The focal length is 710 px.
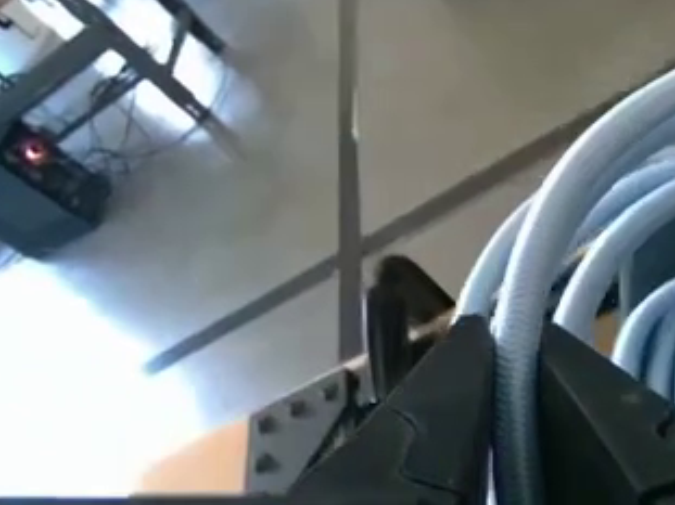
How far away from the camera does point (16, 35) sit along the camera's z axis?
10.089 feet

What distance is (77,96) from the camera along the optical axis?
10.894 ft

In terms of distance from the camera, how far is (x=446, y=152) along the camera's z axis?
1.948 metres

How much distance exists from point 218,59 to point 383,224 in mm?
1753

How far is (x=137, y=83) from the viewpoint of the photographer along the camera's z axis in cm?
335.2

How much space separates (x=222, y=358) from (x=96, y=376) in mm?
582

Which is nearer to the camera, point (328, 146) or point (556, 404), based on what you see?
point (556, 404)

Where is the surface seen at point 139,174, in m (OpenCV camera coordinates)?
(-0.836, -0.341, 3.185)

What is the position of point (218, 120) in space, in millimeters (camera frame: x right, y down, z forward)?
(-483, -554, 3016)

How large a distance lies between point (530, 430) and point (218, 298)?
2160mm

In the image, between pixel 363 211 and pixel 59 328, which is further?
pixel 59 328

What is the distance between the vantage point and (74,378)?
2.463 meters

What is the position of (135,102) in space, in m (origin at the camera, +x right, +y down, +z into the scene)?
(-0.929, -0.706, 3.446)

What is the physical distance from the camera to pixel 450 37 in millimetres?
2297

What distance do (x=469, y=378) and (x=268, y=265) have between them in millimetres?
2080

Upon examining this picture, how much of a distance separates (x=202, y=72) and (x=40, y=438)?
173.5 cm

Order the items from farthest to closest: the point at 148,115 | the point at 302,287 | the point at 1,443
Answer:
1. the point at 148,115
2. the point at 1,443
3. the point at 302,287

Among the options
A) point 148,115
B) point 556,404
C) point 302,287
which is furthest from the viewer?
point 148,115

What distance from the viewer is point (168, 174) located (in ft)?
9.843

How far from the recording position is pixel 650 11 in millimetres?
1771

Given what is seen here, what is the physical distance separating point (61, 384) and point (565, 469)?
2606mm

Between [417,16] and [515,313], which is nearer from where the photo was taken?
[515,313]

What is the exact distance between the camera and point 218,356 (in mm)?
2034
